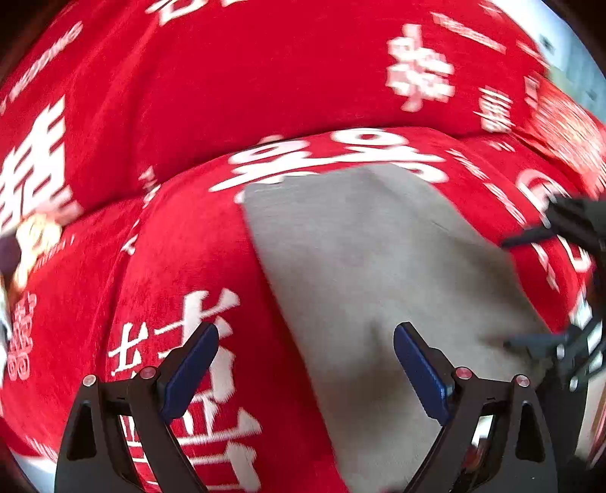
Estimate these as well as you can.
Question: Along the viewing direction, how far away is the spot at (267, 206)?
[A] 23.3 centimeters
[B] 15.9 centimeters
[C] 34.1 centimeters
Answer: A

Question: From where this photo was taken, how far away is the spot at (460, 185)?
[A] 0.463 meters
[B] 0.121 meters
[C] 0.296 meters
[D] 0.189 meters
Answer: C

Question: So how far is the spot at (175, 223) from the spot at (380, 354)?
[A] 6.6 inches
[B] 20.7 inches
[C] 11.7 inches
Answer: C

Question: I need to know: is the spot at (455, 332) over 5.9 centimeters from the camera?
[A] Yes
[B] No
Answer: A

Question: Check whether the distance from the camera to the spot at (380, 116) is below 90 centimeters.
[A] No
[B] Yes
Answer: B

